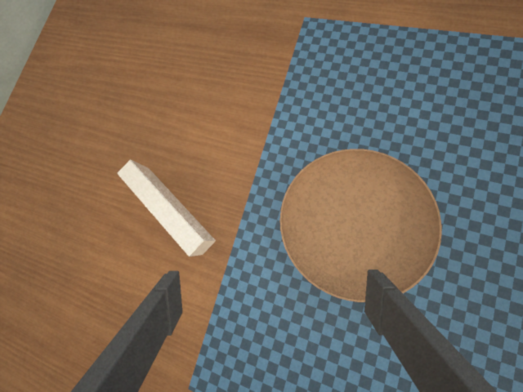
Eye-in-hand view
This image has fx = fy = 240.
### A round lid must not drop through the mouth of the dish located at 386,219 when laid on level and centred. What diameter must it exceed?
About 4 inches

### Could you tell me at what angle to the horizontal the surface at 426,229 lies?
About 52°

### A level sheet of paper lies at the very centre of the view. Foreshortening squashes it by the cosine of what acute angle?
About 15°

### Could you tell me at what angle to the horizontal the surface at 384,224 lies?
About 0°

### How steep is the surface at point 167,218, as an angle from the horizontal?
About 0°

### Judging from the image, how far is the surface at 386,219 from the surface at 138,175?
About 8 inches

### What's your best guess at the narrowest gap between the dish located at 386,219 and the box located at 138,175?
About 2 inches

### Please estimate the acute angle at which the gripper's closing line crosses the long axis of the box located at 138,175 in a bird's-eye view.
About 45°

